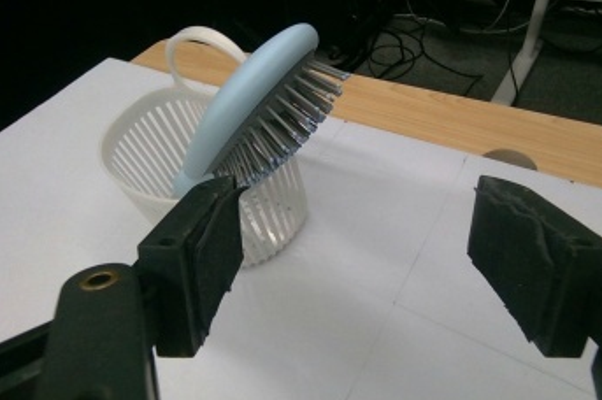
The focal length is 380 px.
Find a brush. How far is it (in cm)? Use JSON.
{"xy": [271, 106], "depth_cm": 15.3}
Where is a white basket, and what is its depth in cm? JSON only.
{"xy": [146, 139], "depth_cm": 29.6}
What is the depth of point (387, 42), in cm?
174.2
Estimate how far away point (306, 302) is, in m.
0.262
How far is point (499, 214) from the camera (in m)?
0.089
